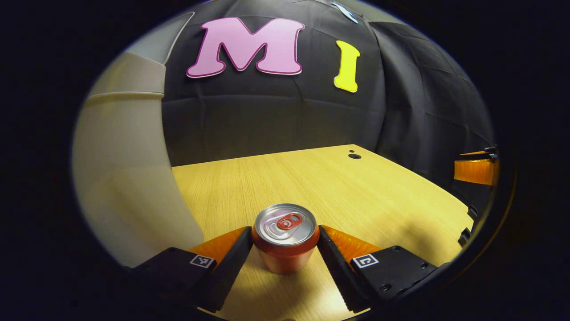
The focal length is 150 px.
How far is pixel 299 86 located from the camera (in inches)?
16.34

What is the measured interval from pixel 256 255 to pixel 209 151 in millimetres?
409

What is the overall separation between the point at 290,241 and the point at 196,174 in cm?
41.2

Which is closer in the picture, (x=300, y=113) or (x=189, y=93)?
(x=189, y=93)

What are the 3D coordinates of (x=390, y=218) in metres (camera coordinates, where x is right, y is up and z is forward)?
(0.241, -0.140, 0.240)

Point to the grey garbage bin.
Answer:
(124, 179)

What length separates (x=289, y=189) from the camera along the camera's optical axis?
1.162 ft

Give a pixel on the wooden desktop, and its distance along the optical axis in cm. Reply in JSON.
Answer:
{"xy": [338, 187], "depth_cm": 36.1}

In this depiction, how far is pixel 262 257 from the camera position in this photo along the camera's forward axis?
0.119 meters

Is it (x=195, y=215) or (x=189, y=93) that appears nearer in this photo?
(x=195, y=215)

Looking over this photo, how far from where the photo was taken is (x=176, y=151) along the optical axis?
15.36 inches

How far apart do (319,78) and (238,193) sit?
1.656 ft

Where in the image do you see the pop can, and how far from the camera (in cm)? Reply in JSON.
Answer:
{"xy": [285, 238], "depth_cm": 10.5}

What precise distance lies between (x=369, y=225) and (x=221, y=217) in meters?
0.309

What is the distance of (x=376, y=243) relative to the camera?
0.615 ft

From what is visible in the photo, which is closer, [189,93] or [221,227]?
[221,227]

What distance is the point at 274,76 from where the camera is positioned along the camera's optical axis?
0.365 m

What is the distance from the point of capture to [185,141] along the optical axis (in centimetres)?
38.5

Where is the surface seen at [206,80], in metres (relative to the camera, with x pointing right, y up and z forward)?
(-0.228, 0.280, 0.295)

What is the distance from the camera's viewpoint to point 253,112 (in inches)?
16.58
